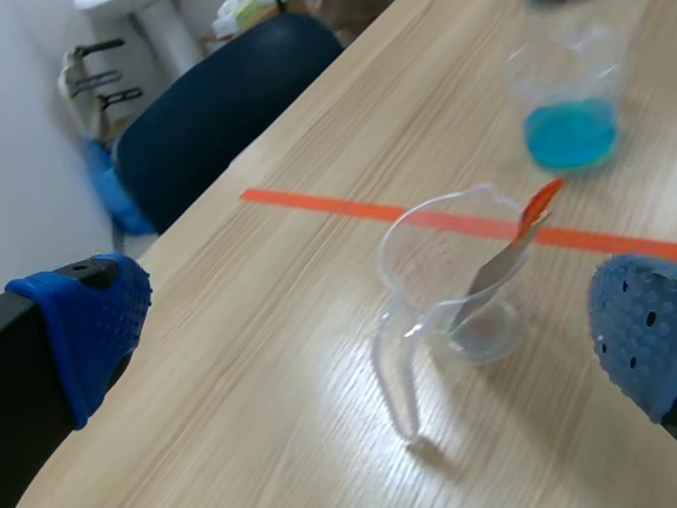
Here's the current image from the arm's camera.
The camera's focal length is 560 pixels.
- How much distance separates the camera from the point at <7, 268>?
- 115.7 centimeters.
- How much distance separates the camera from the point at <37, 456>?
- 8.6 centimeters.
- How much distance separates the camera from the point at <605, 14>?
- 65.4 centimeters.
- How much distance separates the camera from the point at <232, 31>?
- 222.9 centimeters.
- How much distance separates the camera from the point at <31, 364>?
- 8.2 centimeters.
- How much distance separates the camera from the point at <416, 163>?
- 56.7 centimeters.
